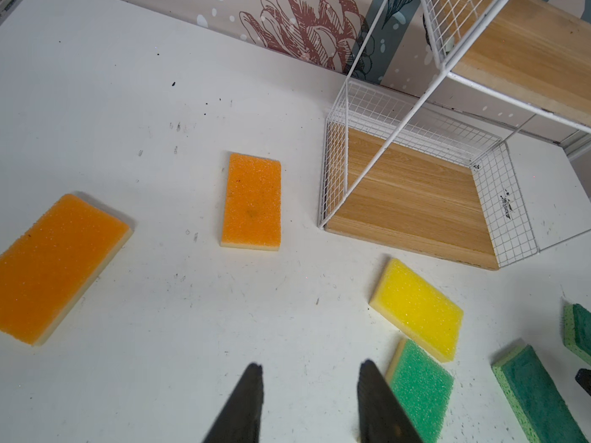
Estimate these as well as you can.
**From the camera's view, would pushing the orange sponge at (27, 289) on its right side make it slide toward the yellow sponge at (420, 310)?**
No

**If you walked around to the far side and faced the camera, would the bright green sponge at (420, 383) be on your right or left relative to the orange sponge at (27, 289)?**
Left

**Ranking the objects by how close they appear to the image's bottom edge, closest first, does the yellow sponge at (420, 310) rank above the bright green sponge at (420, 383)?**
No

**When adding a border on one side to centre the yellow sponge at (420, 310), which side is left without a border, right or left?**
Left

